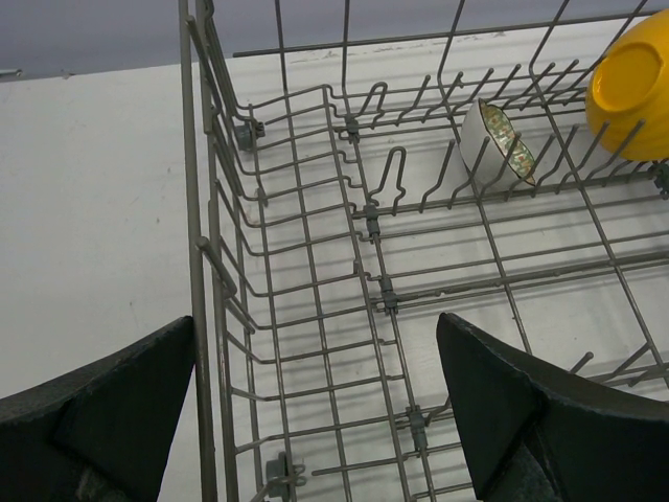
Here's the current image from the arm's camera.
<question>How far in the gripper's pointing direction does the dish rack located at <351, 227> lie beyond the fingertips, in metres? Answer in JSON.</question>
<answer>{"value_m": 0.191}</answer>
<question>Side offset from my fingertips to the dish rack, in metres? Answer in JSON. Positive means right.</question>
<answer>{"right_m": 0.019}</answer>
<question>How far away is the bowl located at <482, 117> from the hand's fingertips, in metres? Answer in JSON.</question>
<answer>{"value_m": 0.296}</answer>
